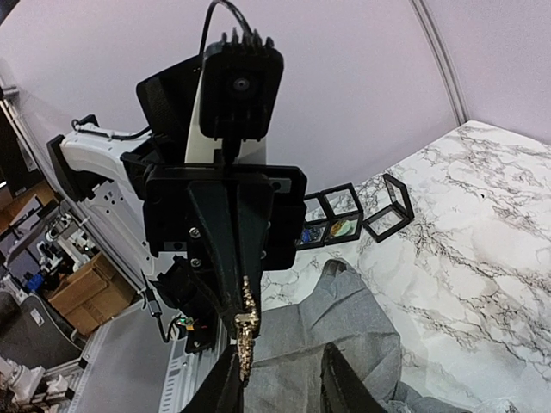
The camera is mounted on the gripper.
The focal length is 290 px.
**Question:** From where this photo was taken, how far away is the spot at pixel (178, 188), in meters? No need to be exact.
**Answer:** 0.15 meters.

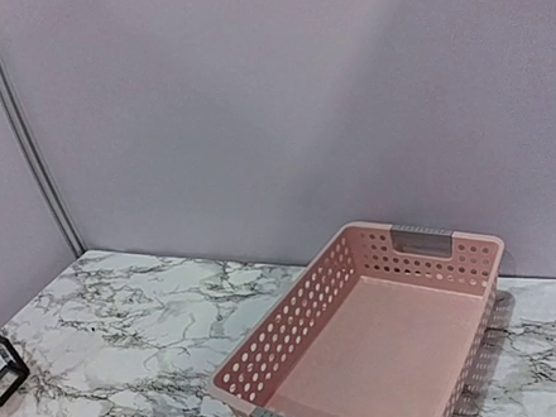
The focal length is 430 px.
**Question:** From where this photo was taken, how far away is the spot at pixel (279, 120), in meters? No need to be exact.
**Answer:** 0.54 meters.

